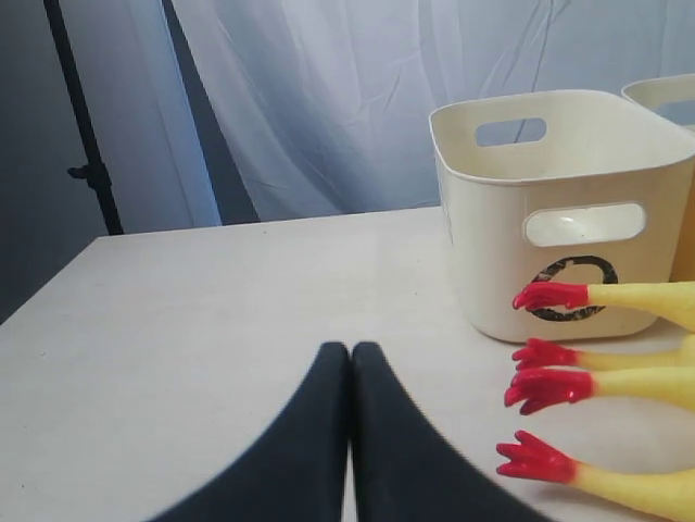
Quick one: depth of the point at 655,158?
1: 87.8 cm 2: 43.6 cm
2
Along the viewing direction, how far away is the black stand pole at 85,132?
1: 149.7 cm 2: 77.8 cm
2
Kindly provide the distance between the point at 687,353 and the red feet at 550,385.
1: 10.5 cm 2: 16.2 cm
1
Estimate depth: the red feet at 550,385.
1: 28.5 cm 2: 58.1 cm
1
Along the viewing direction, how far away is the point at 636,482?
1: 28.3 cm 2: 15.5 cm 3: 8.5 cm
1
Camera distance of the point at 350,378?
1: 5.7 cm 2: 9.7 cm 3: 3.4 cm 4: 16.4 cm
2
Need to know if the point at 575,65 is further from the camera than the point at 202,161.
1: No 2: Yes
1
